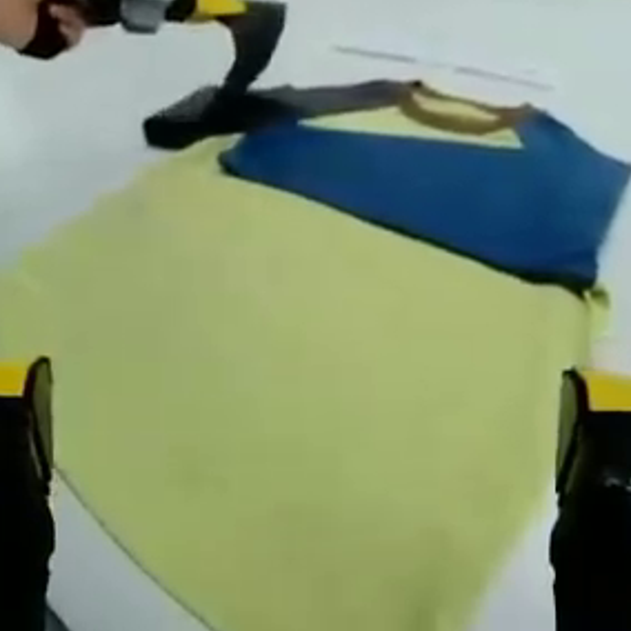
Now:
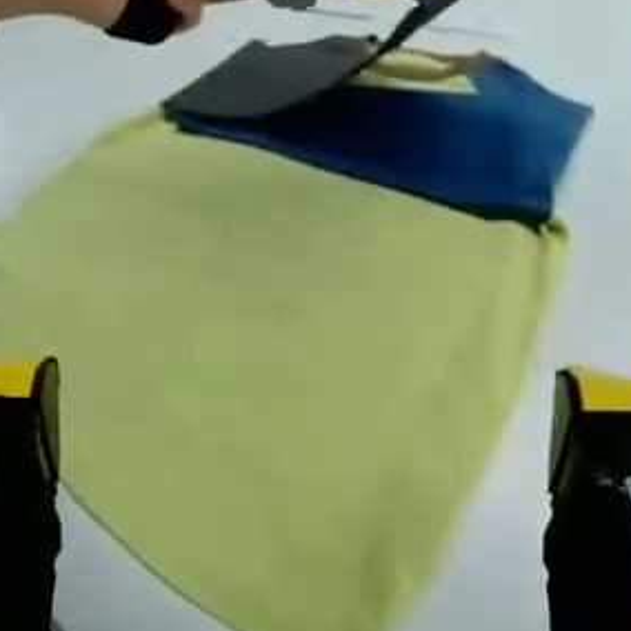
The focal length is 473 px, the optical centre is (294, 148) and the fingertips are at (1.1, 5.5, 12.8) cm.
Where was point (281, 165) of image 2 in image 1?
[321, 213]
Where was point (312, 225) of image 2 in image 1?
[351, 276]
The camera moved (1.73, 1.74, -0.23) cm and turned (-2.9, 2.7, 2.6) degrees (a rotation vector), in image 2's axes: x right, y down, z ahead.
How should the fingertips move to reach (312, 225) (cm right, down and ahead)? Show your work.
Same point in image 1: (351, 276)
Lens distortion: too large to triangulate
Depth ~ 27.0 cm
Right of the camera = (x - centre x) * depth / focal length = (312 - 294) * 27.0 / 473 = 1.0 cm
Down from the camera = (y - centre y) * depth / focal length = (225 - 148) * 27.0 / 473 = 4.4 cm
From the fingertips = (right, down, depth) - fingertips = (1.0, 4.4, 27.0) - (1.1, 5.5, 12.8) = (-0.1, -1.1, 14.2) cm
Would closing now pinch that exact spot? no
